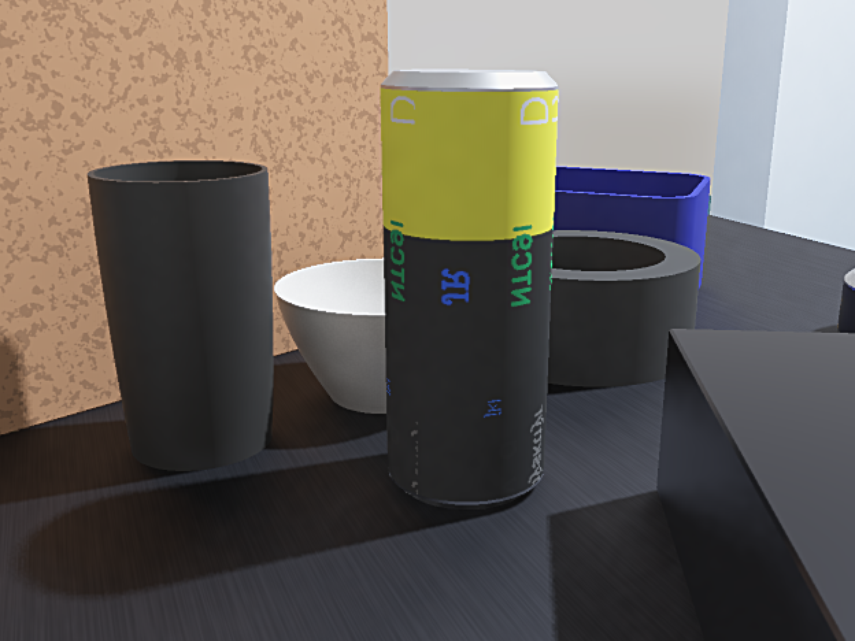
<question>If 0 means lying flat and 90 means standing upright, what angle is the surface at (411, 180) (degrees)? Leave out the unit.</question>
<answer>90</answer>
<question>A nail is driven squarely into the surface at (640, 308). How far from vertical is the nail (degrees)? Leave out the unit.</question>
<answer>90</answer>
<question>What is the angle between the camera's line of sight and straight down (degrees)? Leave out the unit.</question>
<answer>73</answer>
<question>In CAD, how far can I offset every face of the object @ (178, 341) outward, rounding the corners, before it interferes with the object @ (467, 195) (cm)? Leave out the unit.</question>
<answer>4.6</answer>
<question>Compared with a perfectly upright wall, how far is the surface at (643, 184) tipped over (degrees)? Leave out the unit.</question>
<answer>0</answer>
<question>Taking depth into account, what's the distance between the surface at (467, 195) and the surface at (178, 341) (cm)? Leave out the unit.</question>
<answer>11.1</answer>
